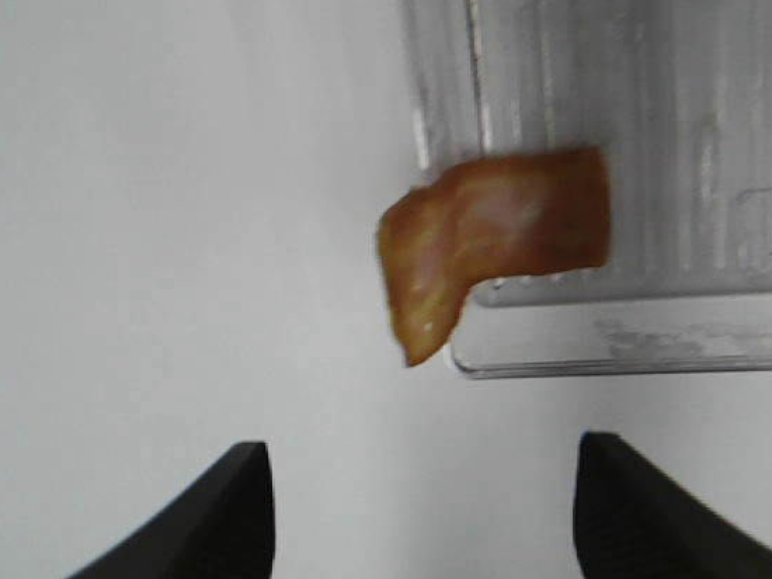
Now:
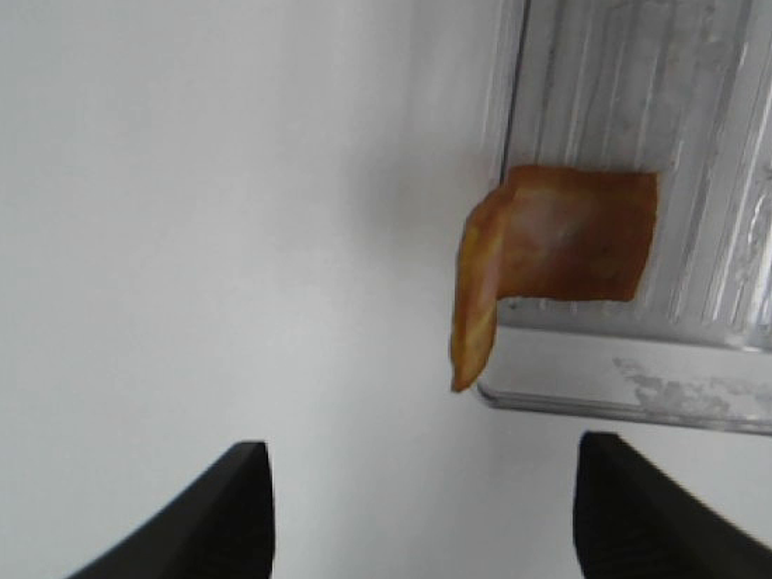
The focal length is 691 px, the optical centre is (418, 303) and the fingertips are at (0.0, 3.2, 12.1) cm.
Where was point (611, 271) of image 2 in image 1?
[578, 242]
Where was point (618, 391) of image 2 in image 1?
[594, 349]
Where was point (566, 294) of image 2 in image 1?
[541, 269]
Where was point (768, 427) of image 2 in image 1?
[740, 363]
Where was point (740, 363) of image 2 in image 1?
[725, 309]
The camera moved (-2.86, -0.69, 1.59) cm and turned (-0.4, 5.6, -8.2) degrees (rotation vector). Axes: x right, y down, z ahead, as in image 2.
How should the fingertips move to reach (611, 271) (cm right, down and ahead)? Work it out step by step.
Match in image 1: (578, 242)
Lens distortion: small
Without the rotation = (578, 242) rotated by (0.4, -5.6, 8.2) degrees = (516, 257)
Parallax in x = 516 - 611 = -95 px
Pixels from centre = 516 - 418 = 98 px
Depth = (focal length * move right - pixels from centre * move ahead) / parallax = (691 * (-2.86) - 98 * 1.59) / (-95) = (-1976.26 - 155.82) / (-95) = -2132.08 / (-95) = 22.4 cm
Right of the camera = (x - centre x) * depth / focal length = (611 - 418) * 22.4 / 691 = 6.3 cm
Down from the camera = (y - centre y) * depth / focal length = (271 - 303) * 22.4 / 691 = -1.0 cm
Offset = (right, down, depth) - fingertips = (6.3, -1.0, 22.4) - (0.0, 3.2, 12.1) = (6.3, -4.2, 10.3) cm
Between the fingers? no
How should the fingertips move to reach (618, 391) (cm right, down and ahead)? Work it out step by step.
Match in image 1: (594, 349)
Lens distortion: small
Without the rotation = (594, 349) rotated by (0.4, -5.6, 8.2) degrees = (516, 363)
Parallax in x = 516 - 618 = -102 px
Pixels from centre = 516 - 418 = 98 px
Depth = (focal length * move right - pixels from centre * move ahead) / parallax = (691 * (-2.86) - 98 * 1.59) / (-102) = (-1976.26 - 155.82) / (-102) = -2132.08 / (-102) = 20.9 cm
Right of the camera = (x - centre x) * depth / focal length = (618 - 418) * 20.9 / 691 = 6.0 cm
Down from the camera = (y - centre y) * depth / focal length = (391 - 303) * 20.9 / 691 = 2.7 cm
Offset = (right, down, depth) - fingertips = (6.0, 2.7, 20.9) - (0.0, 3.2, 12.1) = (6.0, -0.5, 8.8) cm
Between the fingers? no
